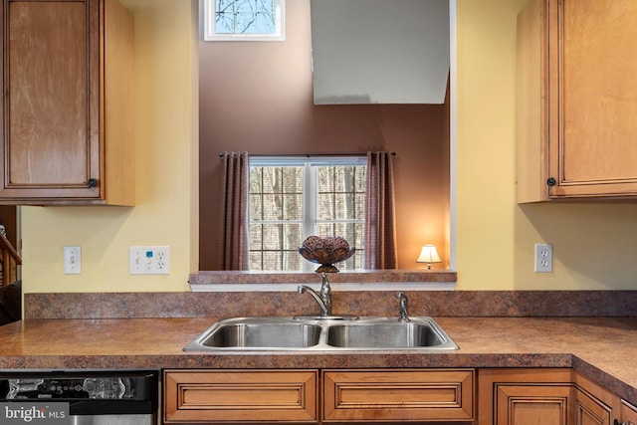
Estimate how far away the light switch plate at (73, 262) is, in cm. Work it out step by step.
Edge pixels: (72, 246), (72, 274)
Actual size ≈ 11.3 cm
Apparent size = 274 - 246 = 28 px
Focal length ≈ 500 px
Distance = focal length × actual size / apparent size = 500 × 11.3 / 28 = 201.8 cm
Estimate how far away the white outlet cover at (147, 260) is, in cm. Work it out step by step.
Edge pixels: (129, 260), (169, 260)
Actual size ≈ 16.2 cm
Apparent size = 169 - 129 = 40 px
Distance = focal length × actual size / apparent size = 500 × 16.2 / 40 = 202.5 cm
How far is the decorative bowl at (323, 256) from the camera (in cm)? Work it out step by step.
Edge pixels: (298, 251), (355, 251)
Actual size ≈ 22.4 cm
Apparent size = 355 - 298 = 57 px
Distance = focal length × actual size / apparent size = 500 × 22.4 / 57 = 196.5 cm
